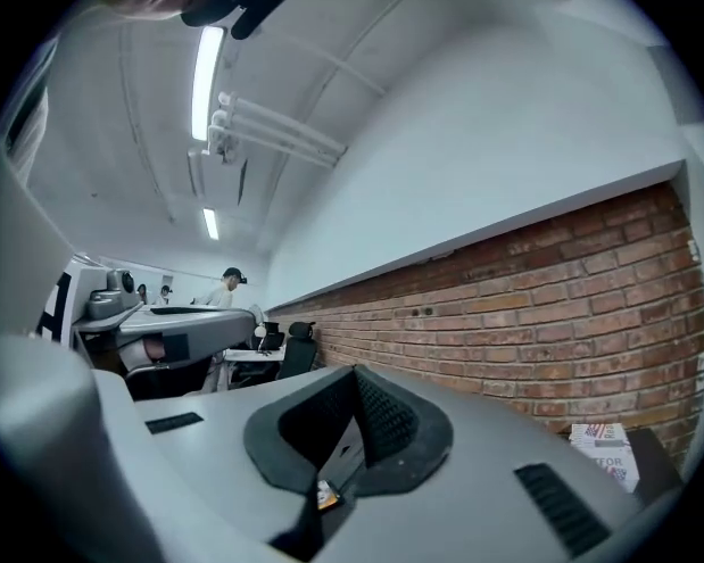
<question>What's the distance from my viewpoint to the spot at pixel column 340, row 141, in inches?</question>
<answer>Around 63.5 inches.</answer>
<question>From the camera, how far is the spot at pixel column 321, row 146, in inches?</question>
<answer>Estimated at 56.6 inches.</answer>
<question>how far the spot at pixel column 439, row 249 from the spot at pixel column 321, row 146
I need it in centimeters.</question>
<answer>I'd say 162.1 centimeters.</answer>
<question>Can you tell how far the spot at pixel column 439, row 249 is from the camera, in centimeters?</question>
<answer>It's about 60.1 centimeters away.</answer>
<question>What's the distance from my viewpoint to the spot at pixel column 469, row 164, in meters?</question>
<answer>It's roughly 0.477 meters from the lens.</answer>
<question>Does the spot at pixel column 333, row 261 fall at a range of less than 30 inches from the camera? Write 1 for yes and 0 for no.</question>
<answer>0</answer>
